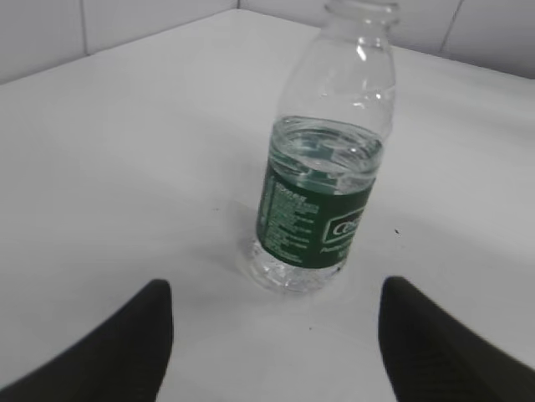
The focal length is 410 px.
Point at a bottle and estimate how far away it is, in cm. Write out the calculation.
Pixel: (326, 193)
Edges: (273, 130), (380, 158)
Apparent size = √((380 − 273)² + (158 − 130)²) = 111 px
Physical size ≈ 5.6 cm
Distance = focal length × physical size / apparent size = 410 × 5.6 / 111 = 20.7 cm
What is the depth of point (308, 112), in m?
0.206
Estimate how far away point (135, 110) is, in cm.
40.1
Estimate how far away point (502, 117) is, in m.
0.510
